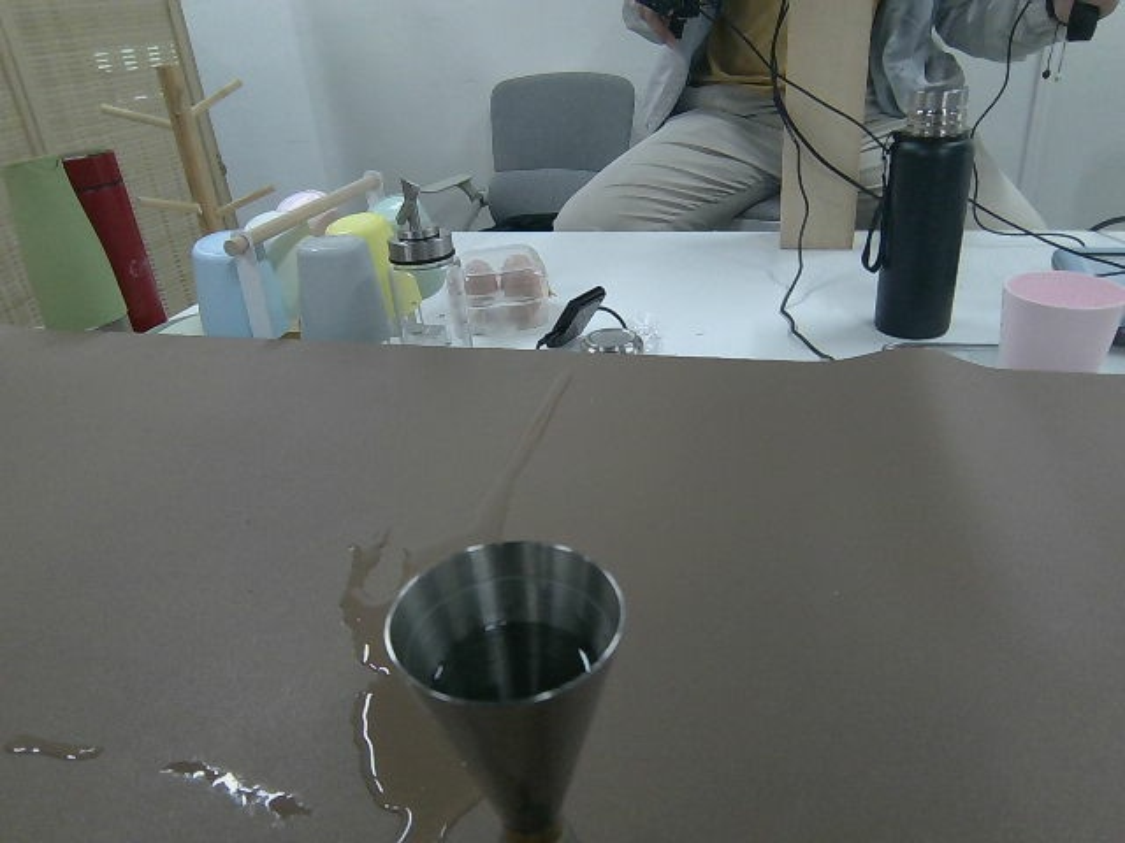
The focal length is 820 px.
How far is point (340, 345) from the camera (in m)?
0.616
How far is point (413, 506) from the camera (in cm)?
41.2
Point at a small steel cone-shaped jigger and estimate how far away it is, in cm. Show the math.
Position in the image: (505, 633)
Edges: (387, 648), (592, 710)
Size in pixels = √((592 - 387)² + (710 - 648)²) = 214 px
Real size ≈ 4.7 cm
Depth = focal length · real size / size in pixels = 820 · 4.7 / 214 = 18.0 cm
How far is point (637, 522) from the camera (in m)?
0.385
